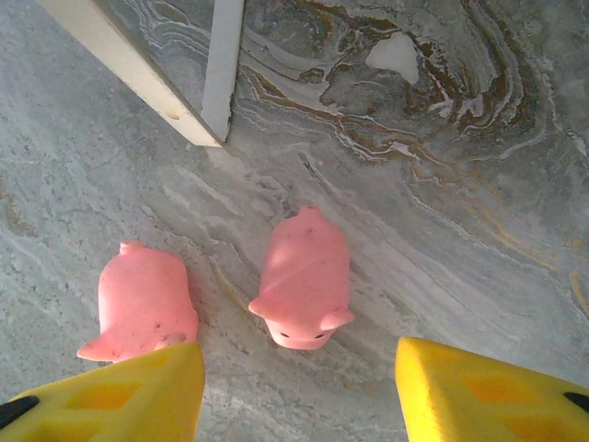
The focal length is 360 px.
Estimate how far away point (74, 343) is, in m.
0.143
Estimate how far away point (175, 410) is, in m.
0.075
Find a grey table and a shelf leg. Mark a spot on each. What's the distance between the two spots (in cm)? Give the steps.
Grey table: at (442, 183), depth ≈ 13.7 cm
Shelf leg: at (221, 64), depth ≈ 14.3 cm
Difference in the image plane ≈ 9.8 cm
Depth difference = 14.3 - 13.7 = 0.6 cm
Straight-line distance = √(difference in the image plane² + depth difference²) = √(9.8² + 0.6²) = 9.8 cm
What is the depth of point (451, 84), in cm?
13.9
